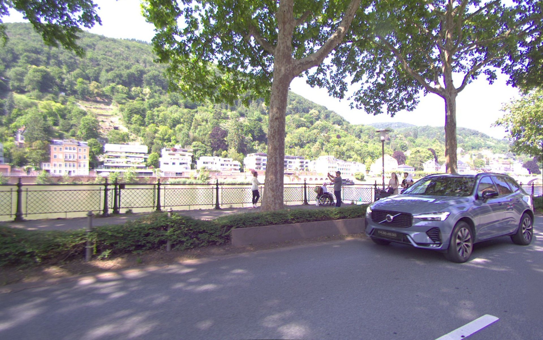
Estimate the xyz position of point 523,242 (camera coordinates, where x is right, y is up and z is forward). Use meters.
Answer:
(5.82, -1.58, 6.48)

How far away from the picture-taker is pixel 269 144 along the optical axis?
8713 millimetres

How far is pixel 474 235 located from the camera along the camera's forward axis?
18.2ft

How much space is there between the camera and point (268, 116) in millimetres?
8714

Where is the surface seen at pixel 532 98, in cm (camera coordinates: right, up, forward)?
(2656, 727, 2859)

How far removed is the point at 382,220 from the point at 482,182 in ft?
7.63

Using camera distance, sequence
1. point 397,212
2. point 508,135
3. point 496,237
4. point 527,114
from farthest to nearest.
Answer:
point 508,135 > point 527,114 > point 496,237 > point 397,212

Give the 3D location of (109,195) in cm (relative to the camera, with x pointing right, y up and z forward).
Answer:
(-606, -83, 1025)

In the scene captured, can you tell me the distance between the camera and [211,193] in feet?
40.9

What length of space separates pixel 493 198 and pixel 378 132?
817 centimetres

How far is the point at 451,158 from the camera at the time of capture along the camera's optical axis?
13.8m

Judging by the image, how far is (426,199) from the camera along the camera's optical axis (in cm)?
560

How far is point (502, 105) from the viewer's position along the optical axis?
35359 mm

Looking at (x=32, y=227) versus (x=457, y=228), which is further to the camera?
(x=32, y=227)

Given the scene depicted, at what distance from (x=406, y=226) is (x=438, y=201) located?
77cm

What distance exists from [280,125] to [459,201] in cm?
517

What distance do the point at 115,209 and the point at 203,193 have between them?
3.48m

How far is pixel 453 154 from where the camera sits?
13954mm

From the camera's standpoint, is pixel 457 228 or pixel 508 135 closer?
pixel 457 228

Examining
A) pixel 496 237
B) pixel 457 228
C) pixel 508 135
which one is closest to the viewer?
pixel 457 228

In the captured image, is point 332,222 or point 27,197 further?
point 27,197

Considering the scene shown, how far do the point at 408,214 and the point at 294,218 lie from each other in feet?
8.13

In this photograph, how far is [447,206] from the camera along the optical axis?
5336mm
